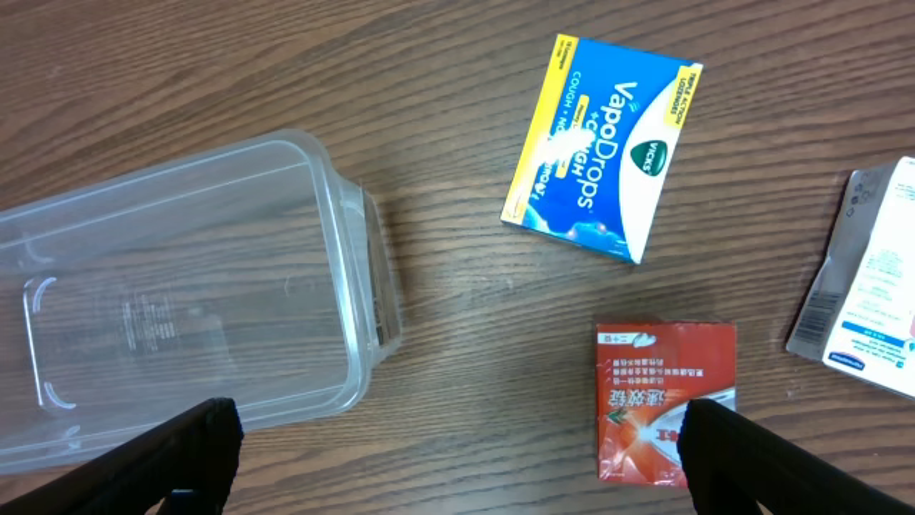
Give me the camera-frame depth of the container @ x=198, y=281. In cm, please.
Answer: Approximately 33.5 cm.
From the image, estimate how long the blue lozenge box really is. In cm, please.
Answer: It comes to about 11.2 cm.
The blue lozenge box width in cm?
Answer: Roughly 7.8 cm.
